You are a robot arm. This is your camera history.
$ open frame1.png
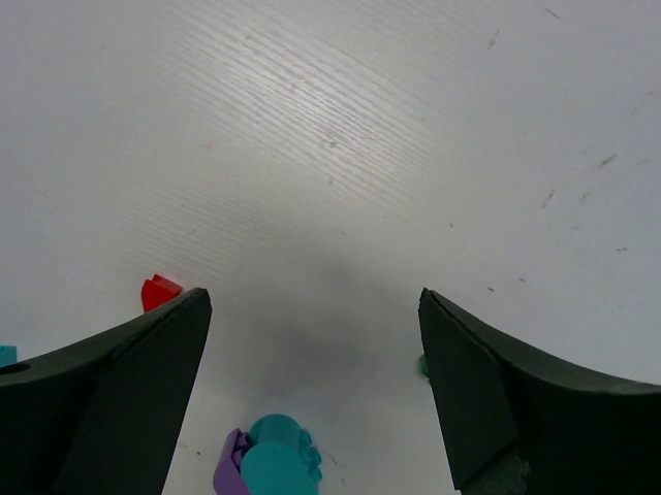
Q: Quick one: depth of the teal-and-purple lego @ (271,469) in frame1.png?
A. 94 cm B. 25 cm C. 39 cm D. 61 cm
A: B
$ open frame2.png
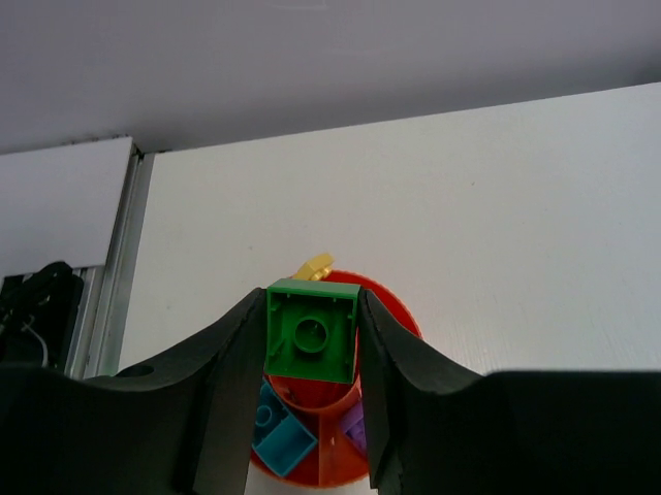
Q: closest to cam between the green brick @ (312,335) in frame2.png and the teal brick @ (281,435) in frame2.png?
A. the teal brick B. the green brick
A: B
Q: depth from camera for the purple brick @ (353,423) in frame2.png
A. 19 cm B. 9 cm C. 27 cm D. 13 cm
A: C
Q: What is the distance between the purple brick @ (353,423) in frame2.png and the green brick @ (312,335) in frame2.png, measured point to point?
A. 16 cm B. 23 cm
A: A
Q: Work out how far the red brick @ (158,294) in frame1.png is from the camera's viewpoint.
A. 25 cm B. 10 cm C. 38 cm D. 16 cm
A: A
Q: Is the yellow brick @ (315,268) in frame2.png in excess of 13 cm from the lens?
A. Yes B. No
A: A
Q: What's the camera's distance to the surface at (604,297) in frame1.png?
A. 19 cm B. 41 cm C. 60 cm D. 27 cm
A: D
